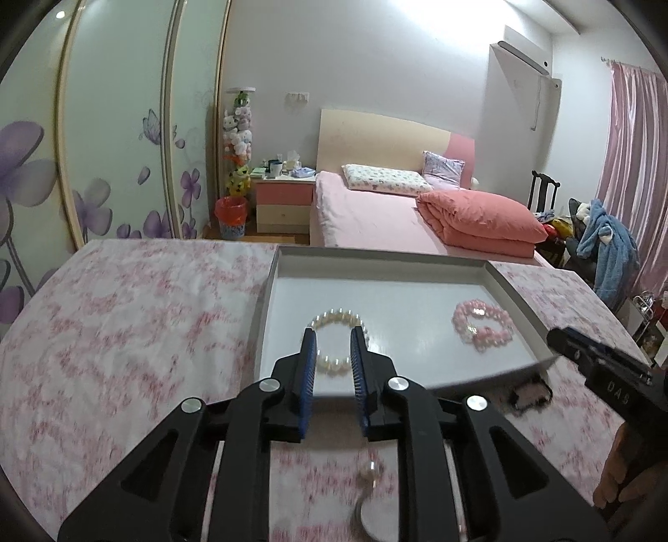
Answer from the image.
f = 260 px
1. Please report the distance between the lens and the spot at pixel <421, 302>. (Unit: mm) Tell me briefly.
Maybe 310 mm.
2. Please report the distance between the lens and the spot at pixel <395, 161>. (Unit: mm) Tell me briefly.
Maybe 2053 mm.
3. Please report the distance between the lens and the spot at pixel <250, 440>. (Unit: mm) Tell me briefly.
Maybe 53 mm.
4. Please report the distance between the lens and the spot at pixel <462, 104>. (Unit: mm) Tell me briefly.
Maybe 1834 mm.
5. Please report the distance between the lens and the spot at pixel <472, 271>. (Unit: mm) Tell me briefly.
Maybe 367 mm.
6. Please report the distance between the lens and the spot at pixel <222, 389>. (Unit: mm) Tell me briefly.
Maybe 184 mm.
7. How far does the camera sit from the spot at pixel <454, 95>? (Unit: mm) Answer in a sentence.
It's 1791 mm away.
